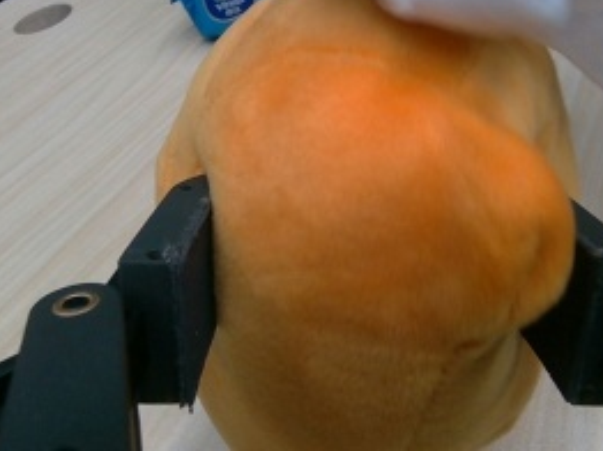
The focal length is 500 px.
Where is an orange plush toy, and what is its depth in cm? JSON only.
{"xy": [369, 245], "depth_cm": 6.7}
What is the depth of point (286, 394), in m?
0.08
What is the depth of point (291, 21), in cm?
8.3
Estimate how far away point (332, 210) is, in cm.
6.7
